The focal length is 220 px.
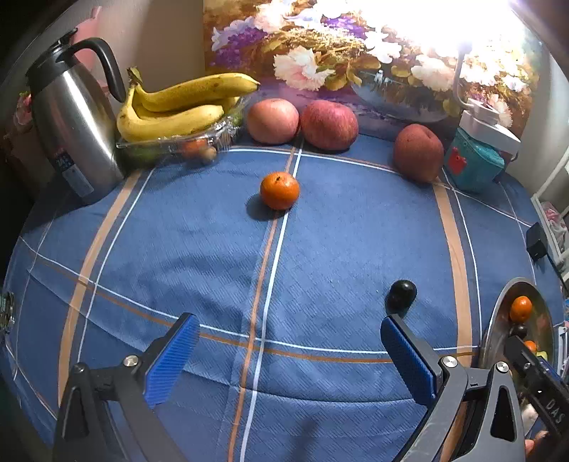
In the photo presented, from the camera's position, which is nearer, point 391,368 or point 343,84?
point 391,368

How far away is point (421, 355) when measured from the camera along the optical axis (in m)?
0.069

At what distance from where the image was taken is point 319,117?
23.6 centimetres

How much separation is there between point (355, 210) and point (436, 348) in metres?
0.167

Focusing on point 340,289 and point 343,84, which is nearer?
point 340,289

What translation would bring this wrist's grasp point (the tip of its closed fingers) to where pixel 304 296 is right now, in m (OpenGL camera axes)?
(0.014, -0.004, -0.051)

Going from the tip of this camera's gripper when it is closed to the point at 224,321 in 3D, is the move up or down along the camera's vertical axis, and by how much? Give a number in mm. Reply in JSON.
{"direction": "down", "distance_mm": 25}

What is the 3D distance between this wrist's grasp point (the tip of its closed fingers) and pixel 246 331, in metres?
0.058

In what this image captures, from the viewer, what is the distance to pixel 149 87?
0.233m

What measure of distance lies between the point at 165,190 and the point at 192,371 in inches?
8.33

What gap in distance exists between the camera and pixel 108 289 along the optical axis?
0.175m

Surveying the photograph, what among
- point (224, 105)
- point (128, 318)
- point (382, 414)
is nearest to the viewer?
point (382, 414)

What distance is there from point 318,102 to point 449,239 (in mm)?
238

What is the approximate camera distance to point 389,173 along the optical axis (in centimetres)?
25.6

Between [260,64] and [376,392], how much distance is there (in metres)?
0.417

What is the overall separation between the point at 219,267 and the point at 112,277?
131 millimetres

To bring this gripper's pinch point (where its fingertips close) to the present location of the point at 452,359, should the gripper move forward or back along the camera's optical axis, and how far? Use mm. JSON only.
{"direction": "back", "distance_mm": 68}

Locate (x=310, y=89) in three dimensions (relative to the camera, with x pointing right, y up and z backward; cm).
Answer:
(3.3, 23.9, -25.9)

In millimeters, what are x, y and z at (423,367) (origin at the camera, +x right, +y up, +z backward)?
(53, -46, -64)

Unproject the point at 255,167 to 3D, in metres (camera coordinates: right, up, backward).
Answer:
(-0.040, 0.101, -0.252)

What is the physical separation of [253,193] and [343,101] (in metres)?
0.205

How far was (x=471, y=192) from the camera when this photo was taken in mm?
256

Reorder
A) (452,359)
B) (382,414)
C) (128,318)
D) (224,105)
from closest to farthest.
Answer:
1. (452,359)
2. (382,414)
3. (128,318)
4. (224,105)

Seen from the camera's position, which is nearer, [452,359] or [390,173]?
[452,359]

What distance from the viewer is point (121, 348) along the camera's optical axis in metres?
0.148

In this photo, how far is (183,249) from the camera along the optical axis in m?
0.199

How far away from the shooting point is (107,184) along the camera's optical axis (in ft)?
0.765
